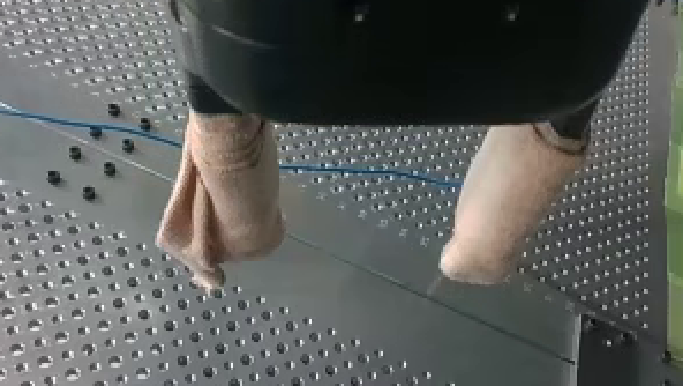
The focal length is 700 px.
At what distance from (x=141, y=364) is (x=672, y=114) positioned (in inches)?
27.27

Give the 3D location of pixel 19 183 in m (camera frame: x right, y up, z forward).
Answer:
(-0.249, 0.007, 0.541)

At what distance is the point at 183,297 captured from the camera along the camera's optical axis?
0.519m

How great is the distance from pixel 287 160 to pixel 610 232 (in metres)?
0.328

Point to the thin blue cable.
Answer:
(10, 112)

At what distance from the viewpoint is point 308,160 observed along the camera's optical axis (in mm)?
642

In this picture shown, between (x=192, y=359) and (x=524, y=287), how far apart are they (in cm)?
29.8

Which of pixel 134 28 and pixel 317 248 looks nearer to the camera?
pixel 317 248

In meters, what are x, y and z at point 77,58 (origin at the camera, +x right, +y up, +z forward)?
(-0.242, 0.123, 0.641)

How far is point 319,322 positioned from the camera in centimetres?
53.9

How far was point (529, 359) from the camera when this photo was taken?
0.573 meters

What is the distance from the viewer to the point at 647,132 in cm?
82.1

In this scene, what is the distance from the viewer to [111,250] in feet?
1.729

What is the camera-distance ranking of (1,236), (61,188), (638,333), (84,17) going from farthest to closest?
(84,17), (638,333), (61,188), (1,236)

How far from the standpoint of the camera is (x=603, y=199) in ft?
2.376

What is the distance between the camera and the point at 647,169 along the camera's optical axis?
0.776m

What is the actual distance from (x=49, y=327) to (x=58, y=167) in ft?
0.464

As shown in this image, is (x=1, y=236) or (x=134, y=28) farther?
(x=134, y=28)
